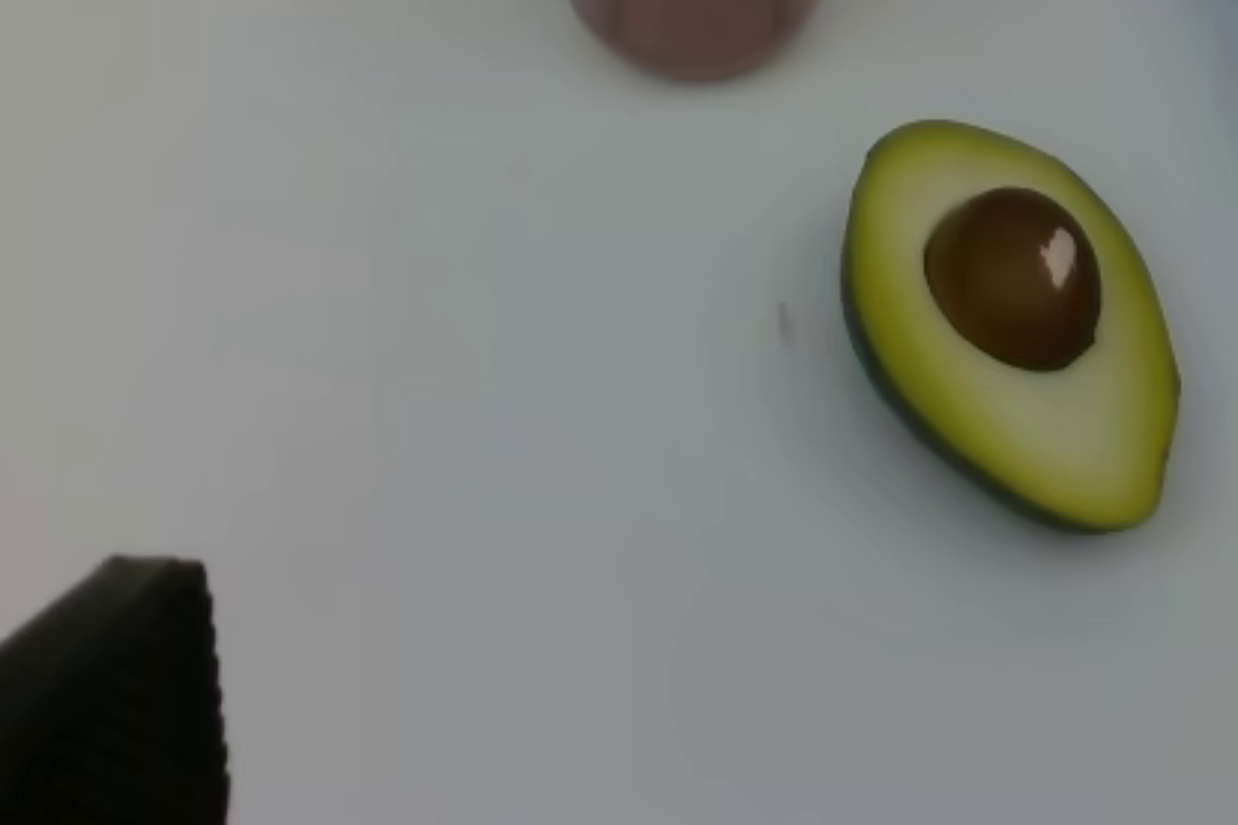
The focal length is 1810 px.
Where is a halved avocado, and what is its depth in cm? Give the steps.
Pixel: (1015, 366)
Edge pixels: (909, 125), (1111, 529)
Size in pixels = √((1111 − 909)² + (529 − 125)²) = 452 px
True size ≈ 8.7 cm
Depth = focal length × true size ÷ size in pixels = 1810 × 8.7 ÷ 452 = 34.8 cm
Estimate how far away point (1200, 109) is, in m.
0.422
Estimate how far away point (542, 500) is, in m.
0.366
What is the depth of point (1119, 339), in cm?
35.3
